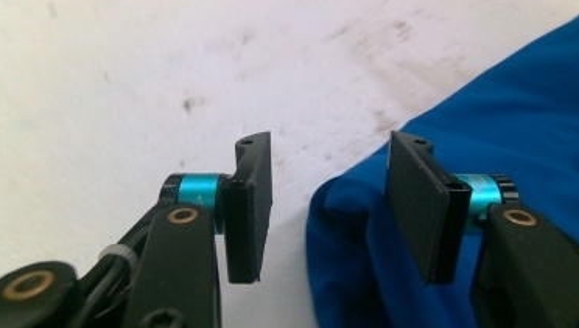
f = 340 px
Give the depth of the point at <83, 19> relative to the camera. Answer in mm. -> 249mm.
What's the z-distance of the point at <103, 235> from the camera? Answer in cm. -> 14.7cm.
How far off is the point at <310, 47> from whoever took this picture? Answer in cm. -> 24.4cm.
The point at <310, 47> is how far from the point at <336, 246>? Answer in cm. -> 15.8cm.
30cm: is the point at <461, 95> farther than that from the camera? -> No.
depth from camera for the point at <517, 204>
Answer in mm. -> 75mm.
